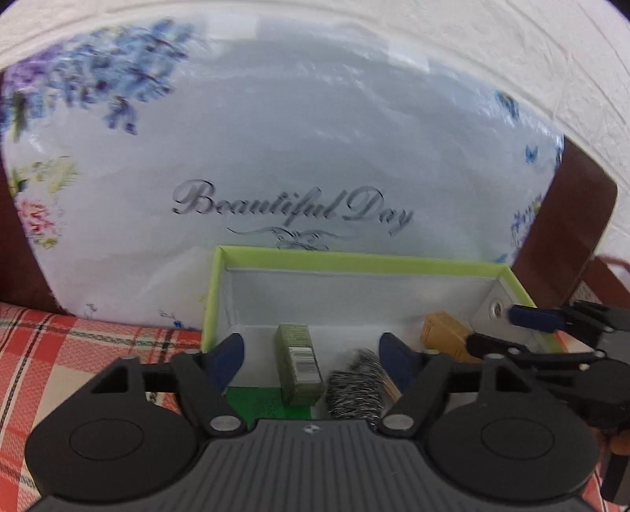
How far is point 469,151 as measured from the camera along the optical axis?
0.184m

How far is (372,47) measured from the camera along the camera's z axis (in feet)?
0.447

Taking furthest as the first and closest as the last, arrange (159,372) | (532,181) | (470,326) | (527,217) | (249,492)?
(470,326), (527,217), (532,181), (159,372), (249,492)

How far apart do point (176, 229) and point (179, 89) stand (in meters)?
0.098

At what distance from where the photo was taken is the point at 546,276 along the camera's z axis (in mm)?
298

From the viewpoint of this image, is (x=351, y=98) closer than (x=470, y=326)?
Yes

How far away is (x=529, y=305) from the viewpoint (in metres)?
0.219

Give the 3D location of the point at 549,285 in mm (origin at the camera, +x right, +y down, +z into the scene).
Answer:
(338, 26, 311)

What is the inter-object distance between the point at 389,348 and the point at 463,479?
0.092 m

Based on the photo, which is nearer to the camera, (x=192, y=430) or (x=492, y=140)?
(x=192, y=430)

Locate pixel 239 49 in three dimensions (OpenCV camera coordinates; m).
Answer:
(-0.040, -0.121, 0.127)

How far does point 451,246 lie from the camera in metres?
0.239

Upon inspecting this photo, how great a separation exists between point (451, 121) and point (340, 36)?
0.094 metres

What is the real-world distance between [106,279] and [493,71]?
1.216 ft

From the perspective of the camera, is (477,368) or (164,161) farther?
(164,161)

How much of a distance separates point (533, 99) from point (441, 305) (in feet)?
0.754

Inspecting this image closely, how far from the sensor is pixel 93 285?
0.213 m

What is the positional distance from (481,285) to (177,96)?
0.310 meters

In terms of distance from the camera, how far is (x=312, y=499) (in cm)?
3.8

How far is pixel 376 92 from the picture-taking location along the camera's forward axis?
15.4 cm

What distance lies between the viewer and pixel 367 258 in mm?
227

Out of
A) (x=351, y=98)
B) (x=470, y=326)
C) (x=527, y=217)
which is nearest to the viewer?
(x=351, y=98)

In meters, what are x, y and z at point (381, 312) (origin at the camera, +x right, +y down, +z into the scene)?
(0.068, 0.043, 0.272)
